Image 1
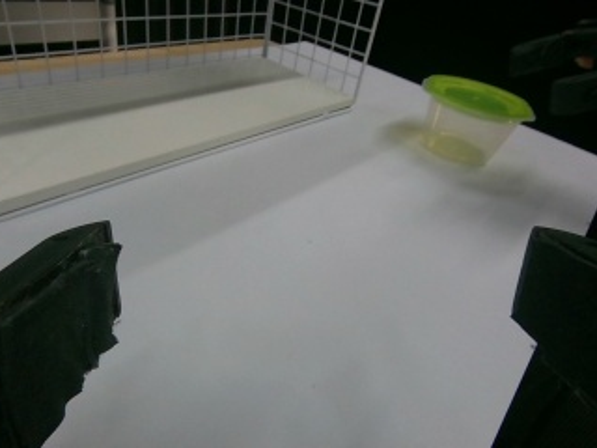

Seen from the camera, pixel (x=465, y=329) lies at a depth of 24.0 centimetres.
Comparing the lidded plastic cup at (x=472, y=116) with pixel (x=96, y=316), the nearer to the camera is pixel (x=96, y=316).
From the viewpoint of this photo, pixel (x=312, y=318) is 22.2 centimetres away.
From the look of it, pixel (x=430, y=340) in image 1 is 22.7 centimetres from the camera.
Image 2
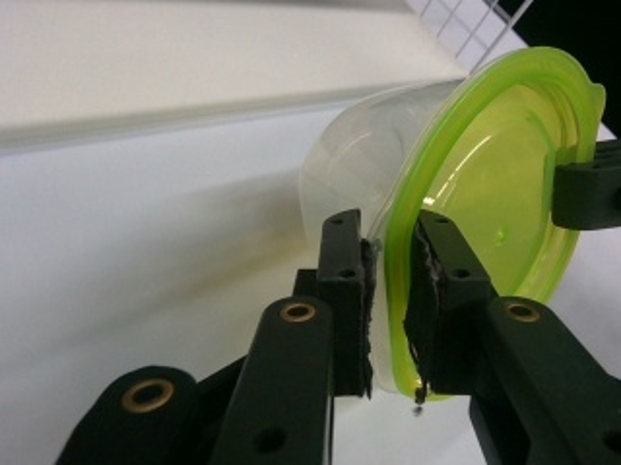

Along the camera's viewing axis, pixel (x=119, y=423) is 5.4 centimetres out.
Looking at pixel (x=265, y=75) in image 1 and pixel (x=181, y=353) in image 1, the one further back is pixel (x=265, y=75) in image 1.
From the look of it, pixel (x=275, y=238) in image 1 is 27.1 centimetres from the camera.
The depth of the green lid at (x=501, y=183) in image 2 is 14.0 centimetres.
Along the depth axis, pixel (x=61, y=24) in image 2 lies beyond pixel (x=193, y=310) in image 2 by 3.2 centimetres.
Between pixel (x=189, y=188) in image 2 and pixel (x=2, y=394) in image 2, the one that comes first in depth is pixel (x=2, y=394) in image 2.
